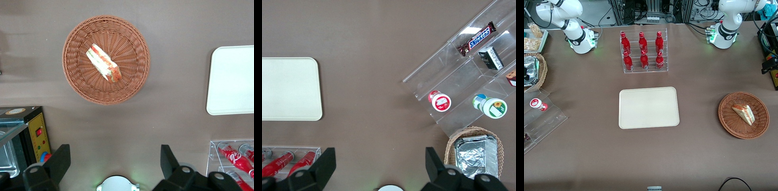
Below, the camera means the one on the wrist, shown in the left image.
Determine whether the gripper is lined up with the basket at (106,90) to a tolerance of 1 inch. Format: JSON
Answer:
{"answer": false}
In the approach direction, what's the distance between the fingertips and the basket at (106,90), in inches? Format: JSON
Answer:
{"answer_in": 16.7}
